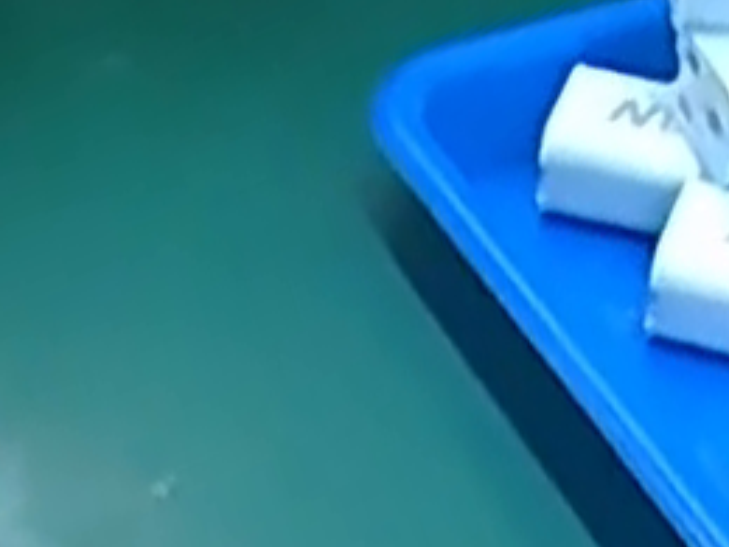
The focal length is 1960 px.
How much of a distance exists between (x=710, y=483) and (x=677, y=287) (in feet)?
0.16

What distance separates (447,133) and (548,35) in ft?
0.12

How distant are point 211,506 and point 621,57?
5.71 inches

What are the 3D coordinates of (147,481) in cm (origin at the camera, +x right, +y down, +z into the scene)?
(-4.4, 4.2, 40.0)

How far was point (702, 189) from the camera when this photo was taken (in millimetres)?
421

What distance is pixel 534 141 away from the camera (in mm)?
448

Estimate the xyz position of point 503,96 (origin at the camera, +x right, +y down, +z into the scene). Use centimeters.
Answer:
(3.2, -4.1, 45.2)

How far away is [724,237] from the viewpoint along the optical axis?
41.4 cm

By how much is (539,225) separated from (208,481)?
101 millimetres

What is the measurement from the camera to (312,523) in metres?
0.40

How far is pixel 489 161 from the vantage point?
17.67 inches

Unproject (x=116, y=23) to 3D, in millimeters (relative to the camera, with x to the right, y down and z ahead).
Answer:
(-66, -67, 520)

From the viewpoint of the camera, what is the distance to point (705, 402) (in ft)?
1.40

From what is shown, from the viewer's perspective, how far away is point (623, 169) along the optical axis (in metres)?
0.44

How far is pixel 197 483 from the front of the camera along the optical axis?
402 mm

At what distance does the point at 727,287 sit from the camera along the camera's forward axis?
1.350 ft
